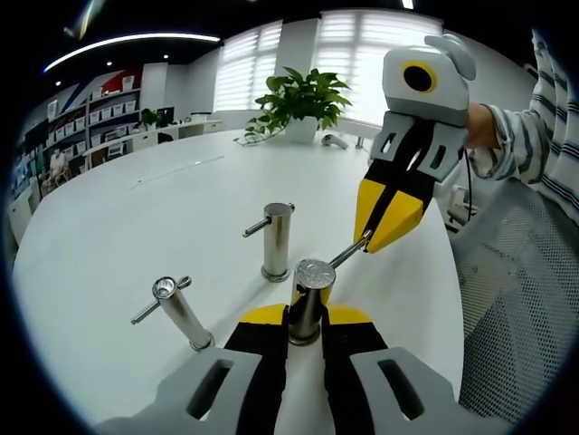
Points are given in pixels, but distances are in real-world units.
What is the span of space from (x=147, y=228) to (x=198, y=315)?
0.504 feet

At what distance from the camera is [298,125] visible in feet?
2.32

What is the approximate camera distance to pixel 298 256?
7.53 inches

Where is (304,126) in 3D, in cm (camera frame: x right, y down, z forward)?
(1.0, -38.7, 71.7)

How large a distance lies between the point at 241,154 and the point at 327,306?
0.53m

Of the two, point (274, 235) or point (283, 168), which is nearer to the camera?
point (274, 235)

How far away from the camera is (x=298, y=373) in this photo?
93 mm

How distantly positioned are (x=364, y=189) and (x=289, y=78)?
2.582ft

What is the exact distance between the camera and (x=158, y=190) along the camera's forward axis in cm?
28.2

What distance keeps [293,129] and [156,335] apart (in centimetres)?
78.3

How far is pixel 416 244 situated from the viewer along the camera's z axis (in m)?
0.23

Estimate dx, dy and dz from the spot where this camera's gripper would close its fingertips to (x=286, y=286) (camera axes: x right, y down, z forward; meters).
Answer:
(-0.017, -0.003, 0.040)

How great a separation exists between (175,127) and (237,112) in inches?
46.17

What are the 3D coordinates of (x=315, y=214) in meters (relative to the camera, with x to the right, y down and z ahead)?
(0.019, -0.010, 0.267)

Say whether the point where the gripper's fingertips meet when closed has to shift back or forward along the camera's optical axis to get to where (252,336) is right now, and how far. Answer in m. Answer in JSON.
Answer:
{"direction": "back", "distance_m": 0.044}

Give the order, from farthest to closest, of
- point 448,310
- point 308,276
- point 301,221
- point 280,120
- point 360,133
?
point 360,133 > point 280,120 > point 301,221 > point 448,310 > point 308,276

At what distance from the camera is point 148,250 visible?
0.16m

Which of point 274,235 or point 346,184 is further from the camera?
point 346,184

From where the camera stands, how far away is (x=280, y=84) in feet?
2.18

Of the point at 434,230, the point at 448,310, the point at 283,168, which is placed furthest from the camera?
the point at 283,168

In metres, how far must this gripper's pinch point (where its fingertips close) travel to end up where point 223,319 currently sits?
0.06

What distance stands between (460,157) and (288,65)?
307.4 centimetres

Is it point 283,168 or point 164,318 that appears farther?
point 283,168

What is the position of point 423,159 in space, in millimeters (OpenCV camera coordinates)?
(90, -45, 115)

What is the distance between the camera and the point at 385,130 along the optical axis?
0.475 ft

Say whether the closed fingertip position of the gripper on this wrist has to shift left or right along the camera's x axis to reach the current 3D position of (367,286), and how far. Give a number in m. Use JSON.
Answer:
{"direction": "right", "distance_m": 0.057}

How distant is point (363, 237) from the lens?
0.12 meters
